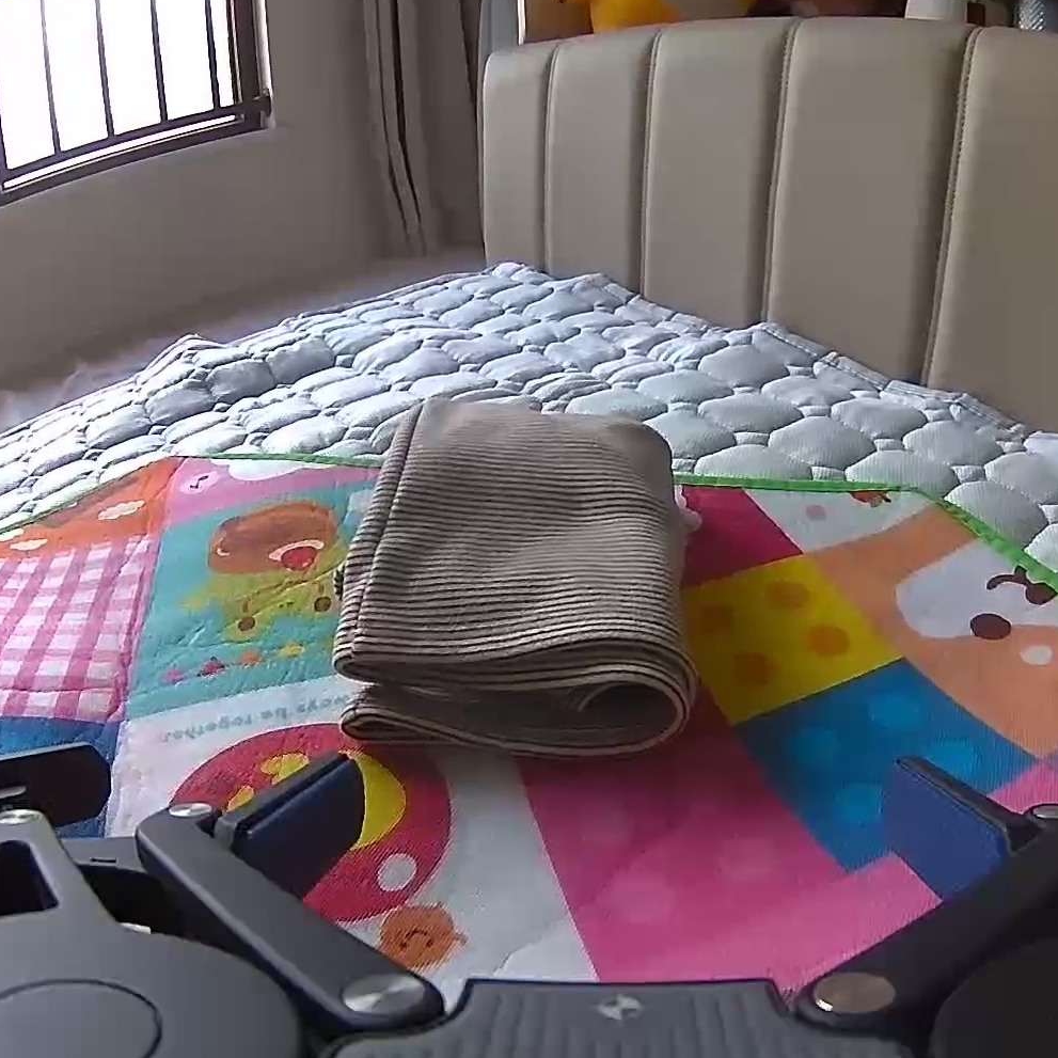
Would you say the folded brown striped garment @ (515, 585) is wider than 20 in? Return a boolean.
false
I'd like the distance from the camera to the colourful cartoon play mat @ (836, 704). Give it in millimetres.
351 mm
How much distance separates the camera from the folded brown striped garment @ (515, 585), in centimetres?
34.8 cm
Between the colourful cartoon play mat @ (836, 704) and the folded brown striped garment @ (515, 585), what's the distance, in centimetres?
15.4 cm
